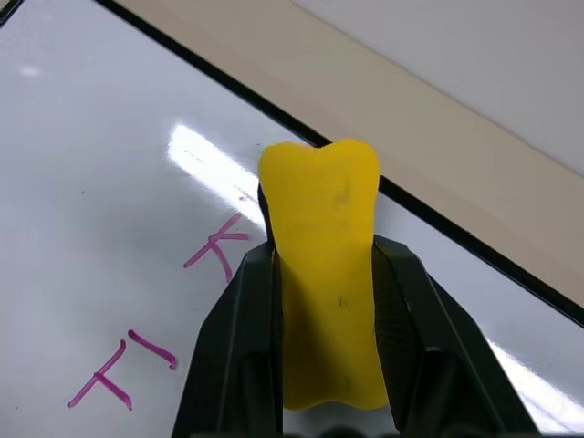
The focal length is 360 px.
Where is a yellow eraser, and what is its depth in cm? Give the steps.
Pixel: (324, 275)
Endpoints: (318, 149), (327, 401)
Size in pixels = √((327 - 318)² + (401 - 149)²) = 252 px
Actual size ≈ 6.5 cm
Distance = focal length × actual size / size in pixels = 360 × 6.5 / 252 = 9.3 cm
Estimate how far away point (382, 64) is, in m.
0.14
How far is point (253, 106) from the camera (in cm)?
13.8
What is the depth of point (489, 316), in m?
0.11
